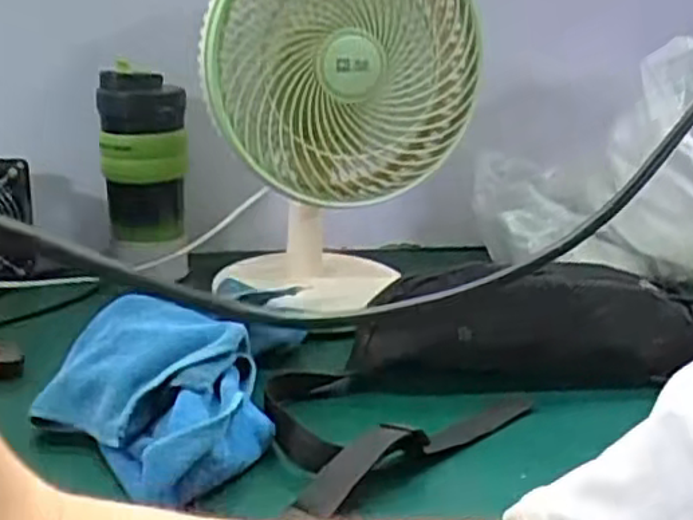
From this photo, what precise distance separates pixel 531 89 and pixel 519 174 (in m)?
0.114

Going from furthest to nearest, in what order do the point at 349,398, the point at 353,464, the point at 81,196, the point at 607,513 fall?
the point at 81,196 → the point at 349,398 → the point at 353,464 → the point at 607,513

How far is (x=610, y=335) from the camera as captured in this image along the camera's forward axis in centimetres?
64.1

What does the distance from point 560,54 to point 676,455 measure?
0.736 m

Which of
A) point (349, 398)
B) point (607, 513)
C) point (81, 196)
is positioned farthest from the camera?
point (81, 196)

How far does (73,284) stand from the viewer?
796 millimetres

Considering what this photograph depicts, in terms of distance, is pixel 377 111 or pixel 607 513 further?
pixel 377 111

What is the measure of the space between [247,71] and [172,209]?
10.45 inches

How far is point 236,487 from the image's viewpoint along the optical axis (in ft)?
1.596

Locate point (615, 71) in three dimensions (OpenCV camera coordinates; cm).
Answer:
(32.8, -22.9, 99.3)

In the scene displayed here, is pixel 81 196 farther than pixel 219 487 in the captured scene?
Yes

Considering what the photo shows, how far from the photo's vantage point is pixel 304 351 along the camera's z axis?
0.692 m

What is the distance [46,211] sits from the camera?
3.051 ft

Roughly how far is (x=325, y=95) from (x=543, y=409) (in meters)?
0.291

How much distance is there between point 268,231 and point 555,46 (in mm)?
376

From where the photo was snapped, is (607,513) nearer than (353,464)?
Yes

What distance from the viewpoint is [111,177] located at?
2.724ft

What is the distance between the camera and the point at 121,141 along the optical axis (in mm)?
812

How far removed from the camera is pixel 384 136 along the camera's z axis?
26.34 inches

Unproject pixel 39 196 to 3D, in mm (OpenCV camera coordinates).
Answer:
(-346, -72, 904)

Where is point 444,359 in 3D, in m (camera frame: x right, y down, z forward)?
(0.075, 0.077, 0.627)

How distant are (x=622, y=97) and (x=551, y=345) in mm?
514

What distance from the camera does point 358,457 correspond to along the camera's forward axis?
0.480m
